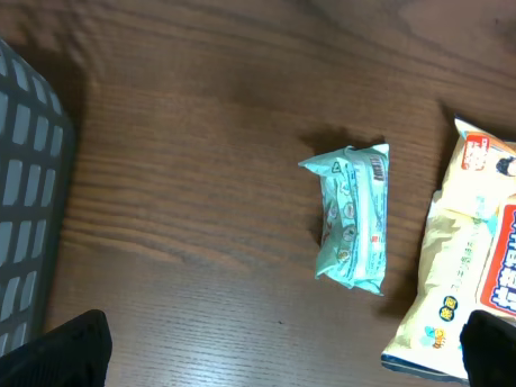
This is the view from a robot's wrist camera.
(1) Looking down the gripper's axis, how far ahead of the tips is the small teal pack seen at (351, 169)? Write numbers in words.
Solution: Nineteen centimetres
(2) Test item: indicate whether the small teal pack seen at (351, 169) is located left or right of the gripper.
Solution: Right
